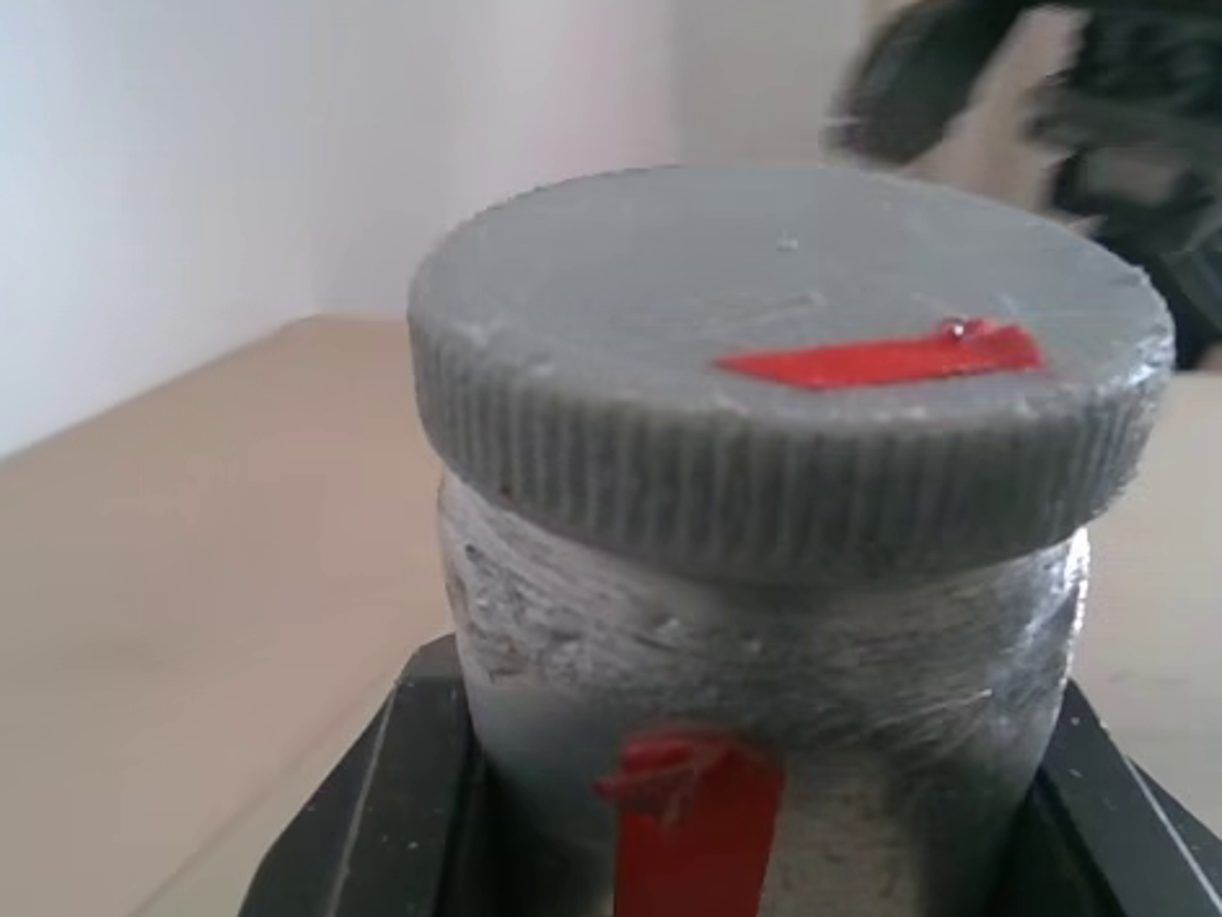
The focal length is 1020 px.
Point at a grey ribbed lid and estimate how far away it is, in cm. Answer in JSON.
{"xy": [573, 317], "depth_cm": 5.9}
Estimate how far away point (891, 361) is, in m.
0.056
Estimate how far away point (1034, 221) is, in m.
0.072
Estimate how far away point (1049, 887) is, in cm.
6.6
